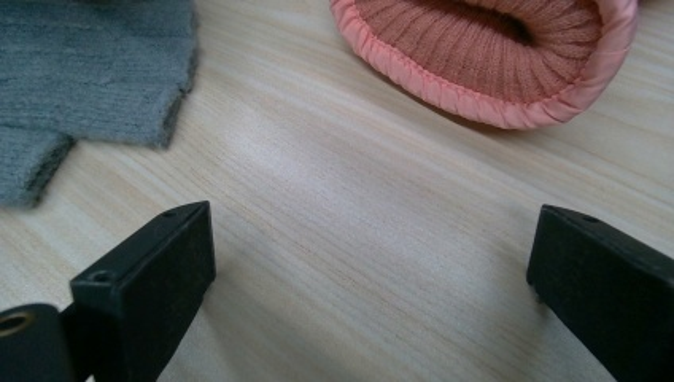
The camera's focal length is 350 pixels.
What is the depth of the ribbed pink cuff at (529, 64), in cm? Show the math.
Actual size ≈ 7.4 cm
Edge pixels: (369, 64), (620, 64)
Size in pixels = 620 - 369 = 251 px
Distance = focal length · actual size / size in pixels = 350 · 7.4 / 251 = 10.3 cm
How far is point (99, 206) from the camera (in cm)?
11.1
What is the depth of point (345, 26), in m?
0.128
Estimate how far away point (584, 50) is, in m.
0.092
